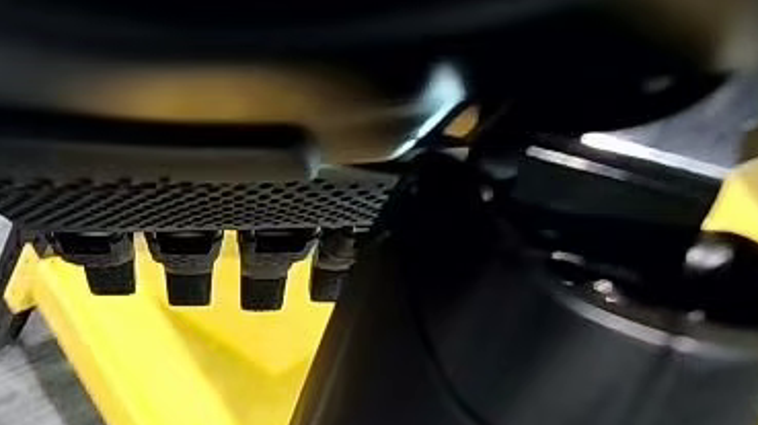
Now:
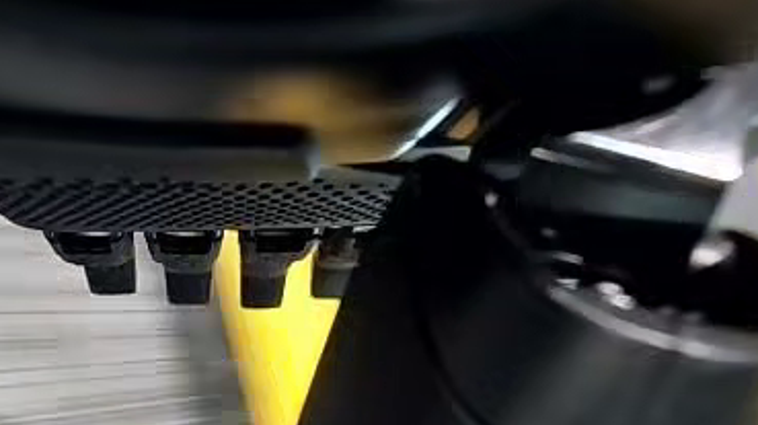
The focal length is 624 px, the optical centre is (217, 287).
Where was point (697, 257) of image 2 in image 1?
on the gripper
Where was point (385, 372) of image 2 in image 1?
on the gripper
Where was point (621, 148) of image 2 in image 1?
moved
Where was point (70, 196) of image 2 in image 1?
on the gripper
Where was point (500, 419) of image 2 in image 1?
on the gripper
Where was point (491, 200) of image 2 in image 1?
on the gripper
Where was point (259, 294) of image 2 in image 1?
on the gripper
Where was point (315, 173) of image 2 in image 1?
on the gripper
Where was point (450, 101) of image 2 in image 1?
on the gripper
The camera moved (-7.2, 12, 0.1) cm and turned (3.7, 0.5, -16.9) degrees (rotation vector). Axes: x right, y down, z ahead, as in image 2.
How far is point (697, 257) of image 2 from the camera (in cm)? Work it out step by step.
In image 1: it moves with the camera, so can't triangulate
Depth ~ 5.4 cm
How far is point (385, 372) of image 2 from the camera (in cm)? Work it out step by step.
In image 1: it moves with the camera, so can't triangulate
Depth ~ 6.2 cm
